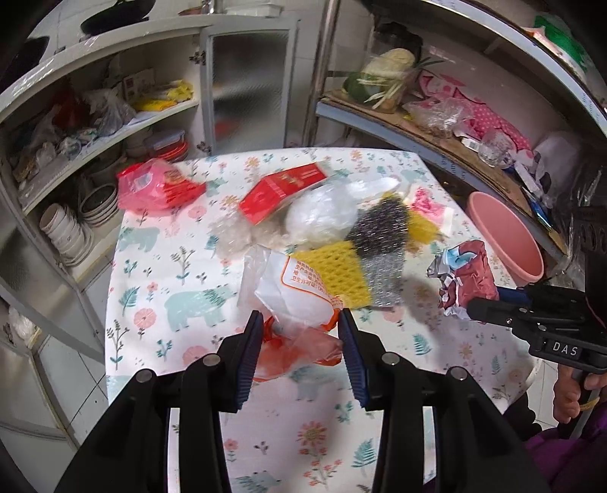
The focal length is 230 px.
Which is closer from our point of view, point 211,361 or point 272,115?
point 211,361

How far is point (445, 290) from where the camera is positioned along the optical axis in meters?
0.167

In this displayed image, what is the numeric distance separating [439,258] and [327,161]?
24.9 cm

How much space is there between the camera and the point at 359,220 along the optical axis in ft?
0.720

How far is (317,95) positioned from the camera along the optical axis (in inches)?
19.91

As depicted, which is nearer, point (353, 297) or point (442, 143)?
point (353, 297)

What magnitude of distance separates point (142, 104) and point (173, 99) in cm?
17.1

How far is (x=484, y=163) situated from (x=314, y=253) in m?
0.573

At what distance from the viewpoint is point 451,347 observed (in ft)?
0.621

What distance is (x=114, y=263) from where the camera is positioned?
0.189 meters

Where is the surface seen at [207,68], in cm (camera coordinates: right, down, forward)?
(-33.4, -66.6, 57.5)

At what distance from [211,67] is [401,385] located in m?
0.949

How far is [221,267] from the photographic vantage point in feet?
0.708

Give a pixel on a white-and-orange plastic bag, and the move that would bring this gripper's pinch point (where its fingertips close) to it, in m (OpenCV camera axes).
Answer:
(294, 303), offset (-0.003, -0.012, -0.016)

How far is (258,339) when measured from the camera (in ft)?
0.335

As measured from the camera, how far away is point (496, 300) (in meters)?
0.133

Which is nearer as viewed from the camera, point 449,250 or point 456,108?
point 449,250

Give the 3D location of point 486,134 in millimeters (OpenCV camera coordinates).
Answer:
(483, -322, 405)
